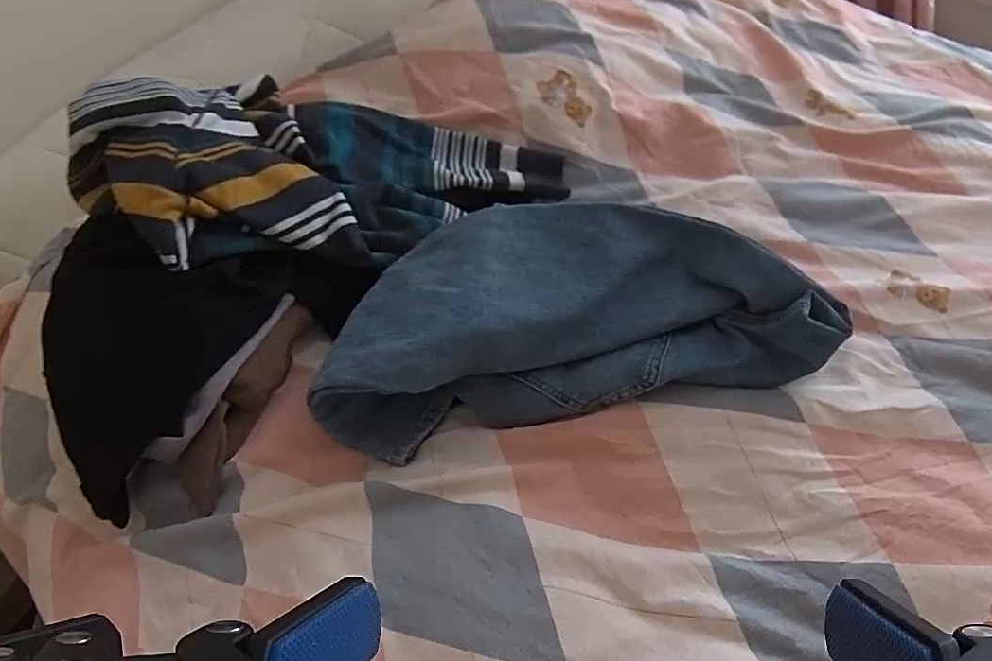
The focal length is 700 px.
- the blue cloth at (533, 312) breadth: 0.186 metres
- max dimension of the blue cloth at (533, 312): 0.395 metres
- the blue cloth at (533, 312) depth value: 0.554 metres
